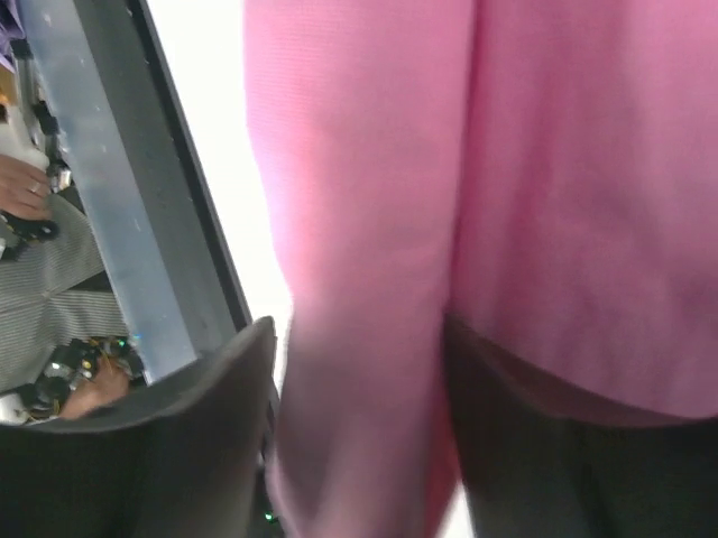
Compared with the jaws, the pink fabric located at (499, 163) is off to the right.
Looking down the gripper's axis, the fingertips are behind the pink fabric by 0.8 inches.
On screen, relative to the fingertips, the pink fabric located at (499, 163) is higher.
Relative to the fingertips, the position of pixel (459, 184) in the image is higher.
